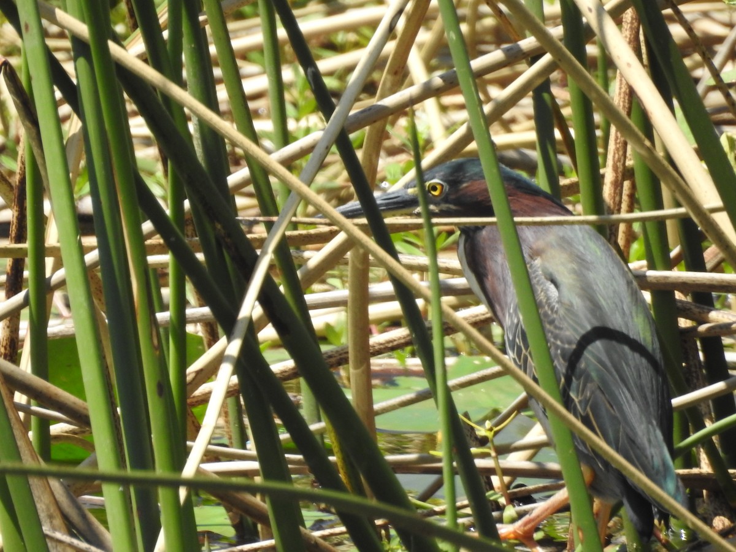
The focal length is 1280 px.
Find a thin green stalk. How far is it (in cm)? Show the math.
Position in the image: (435, 338)
Edges: (412, 111), (453, 526)
Size in the image = √((453 - 412)² + (526 - 111)²) = 417 px
Actual size ≈ 31.0 cm
Depth = focal length × actual size / size in the image = 1280 × 31.0 / 417 = 95.2 cm
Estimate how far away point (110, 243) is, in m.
0.99
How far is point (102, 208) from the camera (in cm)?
99.2
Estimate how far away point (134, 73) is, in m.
1.02
